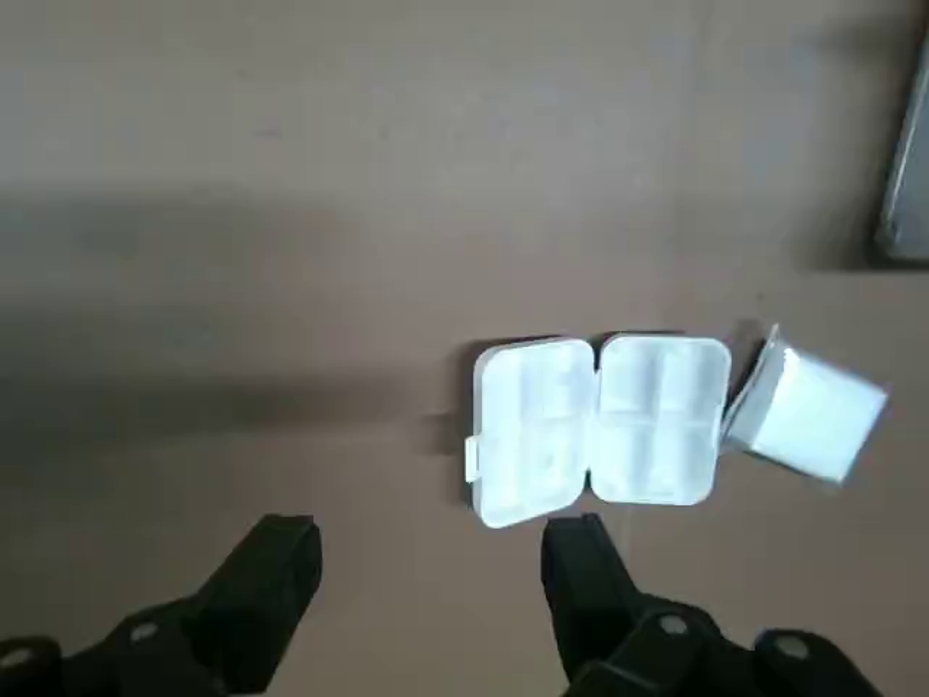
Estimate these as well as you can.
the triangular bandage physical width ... 7 cm
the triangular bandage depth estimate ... 37 cm
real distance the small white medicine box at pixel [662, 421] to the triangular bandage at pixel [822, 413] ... 12 cm
